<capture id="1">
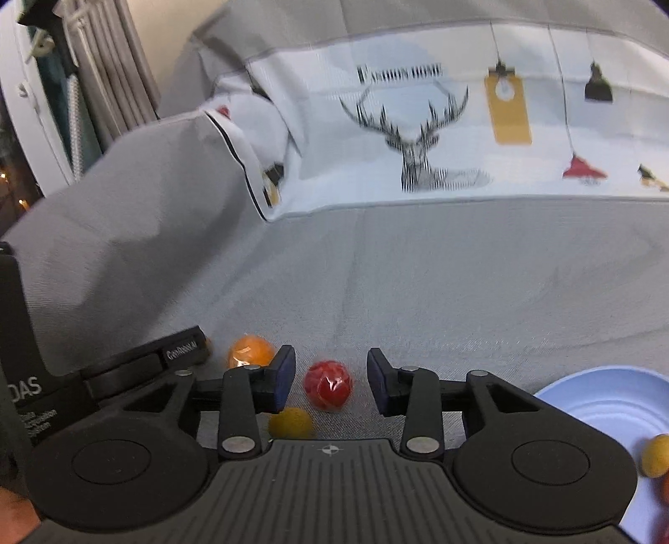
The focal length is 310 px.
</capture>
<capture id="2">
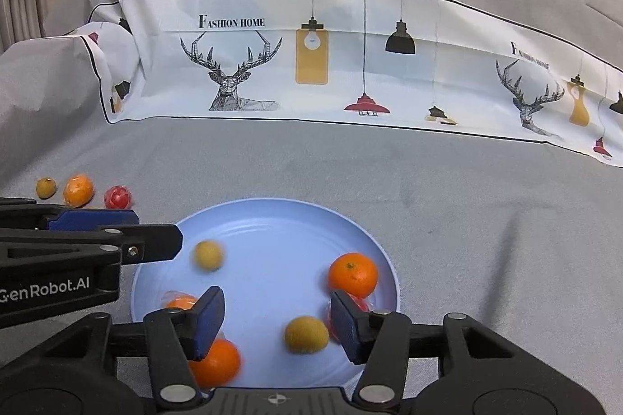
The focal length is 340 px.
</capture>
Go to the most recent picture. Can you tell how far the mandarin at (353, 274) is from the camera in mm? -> 242
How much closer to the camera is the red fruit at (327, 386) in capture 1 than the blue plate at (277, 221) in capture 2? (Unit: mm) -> 135
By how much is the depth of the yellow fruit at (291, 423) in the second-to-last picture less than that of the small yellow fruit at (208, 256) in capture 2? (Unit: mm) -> 96
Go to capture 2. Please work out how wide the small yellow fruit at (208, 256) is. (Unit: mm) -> 25
